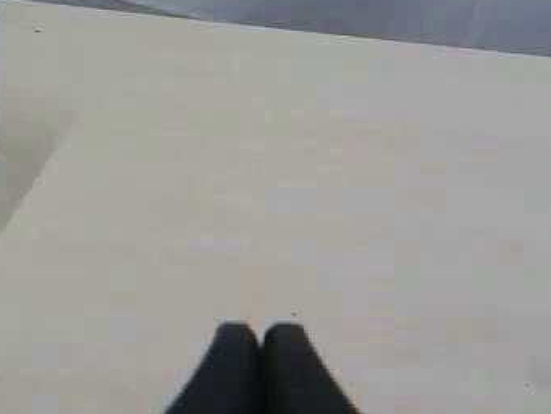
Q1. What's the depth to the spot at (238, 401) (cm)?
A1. 9.2

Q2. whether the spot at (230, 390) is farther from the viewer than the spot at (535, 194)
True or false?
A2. false

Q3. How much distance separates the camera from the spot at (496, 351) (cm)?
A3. 38.3

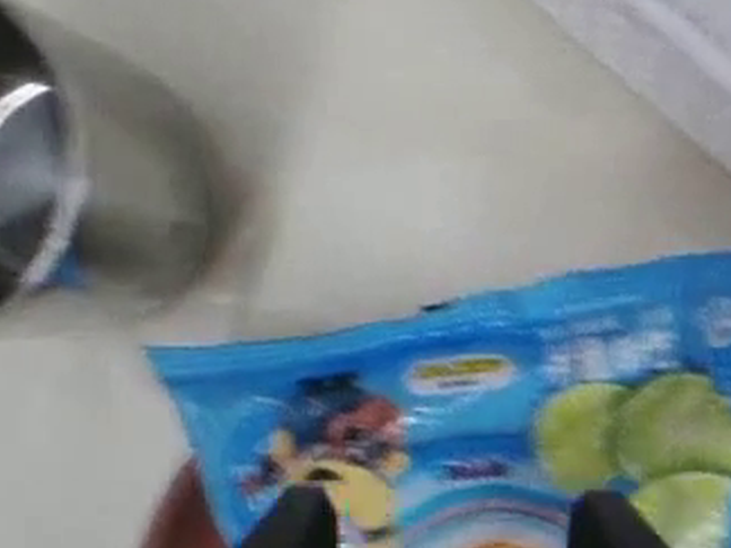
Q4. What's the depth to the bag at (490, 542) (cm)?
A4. 21.0

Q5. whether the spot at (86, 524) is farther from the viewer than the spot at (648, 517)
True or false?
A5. true

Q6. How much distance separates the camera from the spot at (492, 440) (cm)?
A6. 21.3

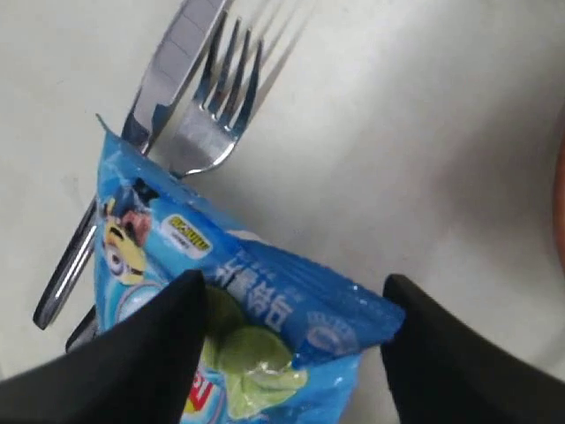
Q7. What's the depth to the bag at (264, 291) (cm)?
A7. 11.7

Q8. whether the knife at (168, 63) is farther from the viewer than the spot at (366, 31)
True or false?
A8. true

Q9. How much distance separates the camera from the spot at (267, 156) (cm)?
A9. 17.6

